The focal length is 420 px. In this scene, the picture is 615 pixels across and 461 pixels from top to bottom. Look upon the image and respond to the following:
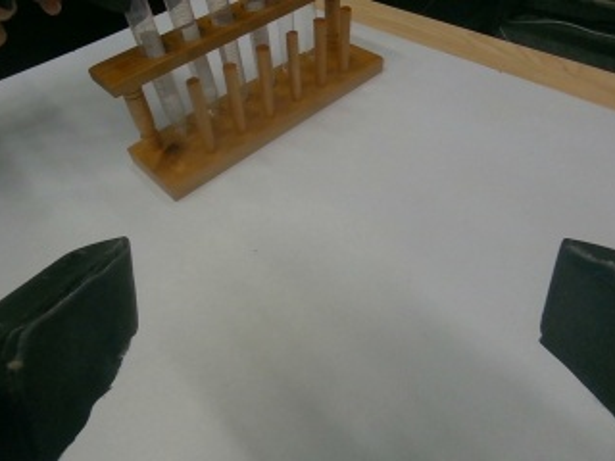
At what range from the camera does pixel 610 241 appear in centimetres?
26.4

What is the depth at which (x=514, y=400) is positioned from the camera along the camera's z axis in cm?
20.6

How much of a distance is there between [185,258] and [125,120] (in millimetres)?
184

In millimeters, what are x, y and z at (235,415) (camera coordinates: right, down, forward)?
(-36, 93, 208)

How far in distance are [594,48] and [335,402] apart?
186.2cm

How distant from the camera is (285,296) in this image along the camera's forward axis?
0.251m

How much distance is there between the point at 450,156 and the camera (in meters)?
0.324

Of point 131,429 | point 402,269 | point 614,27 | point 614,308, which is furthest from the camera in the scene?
point 614,27

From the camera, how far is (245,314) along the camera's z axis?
245 mm

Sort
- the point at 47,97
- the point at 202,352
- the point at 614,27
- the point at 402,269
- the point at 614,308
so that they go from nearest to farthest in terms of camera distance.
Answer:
the point at 614,308 < the point at 202,352 < the point at 402,269 < the point at 47,97 < the point at 614,27

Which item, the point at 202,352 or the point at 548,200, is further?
the point at 548,200

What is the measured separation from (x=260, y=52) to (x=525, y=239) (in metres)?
0.222

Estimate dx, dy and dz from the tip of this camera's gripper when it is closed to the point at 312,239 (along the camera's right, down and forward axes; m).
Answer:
(-0.002, -0.001, 0.166)

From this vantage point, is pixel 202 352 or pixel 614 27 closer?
pixel 202 352

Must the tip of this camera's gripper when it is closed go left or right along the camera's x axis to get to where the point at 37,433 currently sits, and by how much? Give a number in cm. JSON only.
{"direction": "left", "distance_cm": 4.3}

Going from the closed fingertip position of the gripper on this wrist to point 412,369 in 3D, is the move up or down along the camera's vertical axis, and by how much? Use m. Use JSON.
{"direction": "down", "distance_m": 0.066}

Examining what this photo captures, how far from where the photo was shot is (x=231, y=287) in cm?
25.8

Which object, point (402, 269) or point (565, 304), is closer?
point (565, 304)

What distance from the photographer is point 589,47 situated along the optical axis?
1565 mm

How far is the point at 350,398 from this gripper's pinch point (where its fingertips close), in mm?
127

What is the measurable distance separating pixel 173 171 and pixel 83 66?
24.9 cm

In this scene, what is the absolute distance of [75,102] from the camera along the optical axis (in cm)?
40.6

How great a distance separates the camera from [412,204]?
0.964 ft

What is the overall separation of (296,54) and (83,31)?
364 mm

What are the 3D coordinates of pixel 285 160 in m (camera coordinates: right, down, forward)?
(-0.018, -0.056, 0.332)

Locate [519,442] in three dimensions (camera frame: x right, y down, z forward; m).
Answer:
(0.098, 0.098, 0.194)

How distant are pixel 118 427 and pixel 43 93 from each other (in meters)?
0.370
